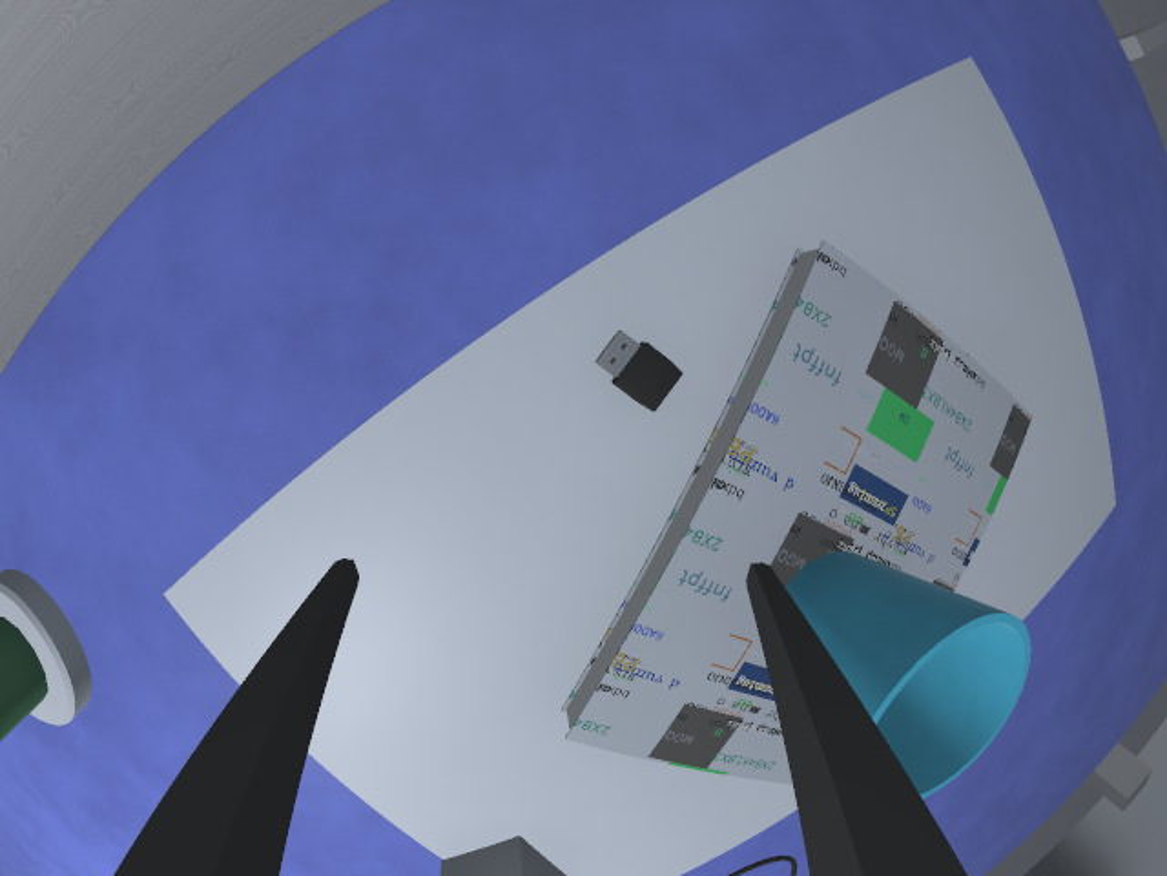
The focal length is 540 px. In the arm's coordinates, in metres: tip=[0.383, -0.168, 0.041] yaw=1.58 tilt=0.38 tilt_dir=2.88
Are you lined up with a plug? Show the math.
Plug: at (639, 369)
Going straight down, the gripper lands at: (532, 450)
Offset right in the image: about 0.035 m
Offset up in the image: about 0.030 m
Image right, in the arm's axes = (cos(yaw), sin(yaw)) = (cos(1.58), sin(1.58)) = (-0.009, 1.000)
Image up, in the arm's axes = (-sin(yaw), cos(yaw)) = (-1.000, -0.009)
Move = offset right * image right + offset up * image up = 0.035 * (-0.009, 1.000) + 0.030 * (-1.000, -0.009) = (-0.030, 0.035) m
Goal = tip + move = (0.383, -0.168) + (-0.030, 0.035) = (0.353, -0.133) m
Length of the move = sqrt((-0.030)^2 + 0.035^2) = 0.046 m
Lined up (within 0.02 m)? 0.046 >= 0.02, so no
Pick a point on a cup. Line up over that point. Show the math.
Cup: at (903, 634)
Going straight down, the gripper lands at: (532, 450)
Offset right in the image: about 0.096 m
Offset up in the image: about -0.035 m
Image right, in the arm's axes = (cos(yaw), sin(yaw)) = (cos(1.58), sin(1.58)) = (-0.009, 1.000)
Image up, in the arm's axes = (-sin(yaw), cos(yaw)) = (-1.000, -0.009)
Move = offset right * image right + offset up * image up = 0.096 * (-0.009, 1.000) + (-0.035) * (-1.000, -0.009) = (0.034, 0.096) m
Goal = tip + move = (0.383, -0.168) + (0.034, 0.096) = (0.417, -0.072) m
Length of the move = sqrt(0.034^2 + 0.096^2) = 0.102 m
Already lined up (within 0.02 m)? 0.102 >= 0.02, so no
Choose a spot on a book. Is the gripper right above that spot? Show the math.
Book: at (792, 491)
Going straight down, the gripper lands at: (532, 450)
Offset right in the image: about 0.091 m
Offset up in the image: about -0.013 m
Image right, in the arm's axes = (cos(yaw), sin(yaw)) = (cos(1.58), sin(1.58)) = (-0.009, 1.000)
Image up, in the arm's axes = (-sin(yaw), cos(yaw)) = (-1.000, -0.009)
Move = offset right * image right + offset up * image up = 0.091 * (-0.009, 1.000) + (-0.013) * (-1.000, -0.009) = (0.012, 0.091) m
Goal = tip + move = (0.383, -0.168) + (0.012, 0.091) = (0.395, -0.077) m
Length of the move = sqrt(0.012^2 + 0.091^2) = 0.092 m
Lined up (within 0.02 m)? 0.092 >= 0.02, so no
